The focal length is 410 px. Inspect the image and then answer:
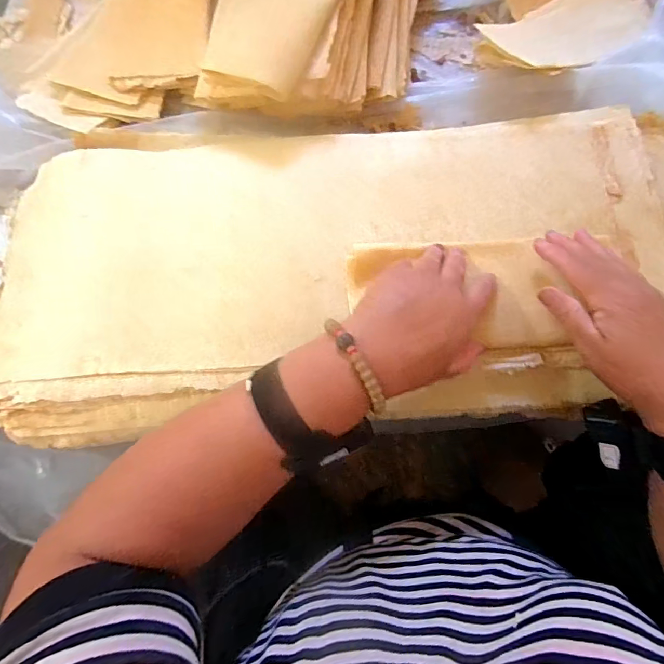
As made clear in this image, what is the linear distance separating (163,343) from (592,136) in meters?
0.497

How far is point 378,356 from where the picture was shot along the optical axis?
28.3cm

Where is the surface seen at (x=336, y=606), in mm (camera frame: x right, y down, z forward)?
(7, 183, 295)

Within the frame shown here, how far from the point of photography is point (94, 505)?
28.3cm

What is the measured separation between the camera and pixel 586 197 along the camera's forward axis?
0.380 metres

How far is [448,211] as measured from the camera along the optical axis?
1.316 feet

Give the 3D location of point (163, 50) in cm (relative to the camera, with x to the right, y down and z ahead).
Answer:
(-20.8, -35.9, 51.3)

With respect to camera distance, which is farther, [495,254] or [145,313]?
[145,313]

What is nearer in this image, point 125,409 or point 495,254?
point 495,254

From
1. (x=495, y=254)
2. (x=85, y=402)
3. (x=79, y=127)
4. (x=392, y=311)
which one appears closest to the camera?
(x=392, y=311)

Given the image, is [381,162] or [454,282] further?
[381,162]

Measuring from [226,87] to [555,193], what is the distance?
14.69 inches

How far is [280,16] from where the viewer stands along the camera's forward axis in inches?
16.43

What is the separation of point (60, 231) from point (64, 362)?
150 mm

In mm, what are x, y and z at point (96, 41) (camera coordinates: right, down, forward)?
(-291, -370, 523)

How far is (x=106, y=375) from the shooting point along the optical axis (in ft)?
1.346

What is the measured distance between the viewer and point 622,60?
0.385 m

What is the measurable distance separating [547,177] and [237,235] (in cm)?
33.3

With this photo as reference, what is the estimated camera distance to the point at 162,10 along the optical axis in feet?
1.725

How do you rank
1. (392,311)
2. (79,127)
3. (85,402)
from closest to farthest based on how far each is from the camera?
(392,311) → (85,402) → (79,127)

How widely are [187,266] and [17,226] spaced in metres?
0.219

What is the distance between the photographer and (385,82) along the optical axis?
0.454 metres

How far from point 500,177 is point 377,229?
14.5 centimetres
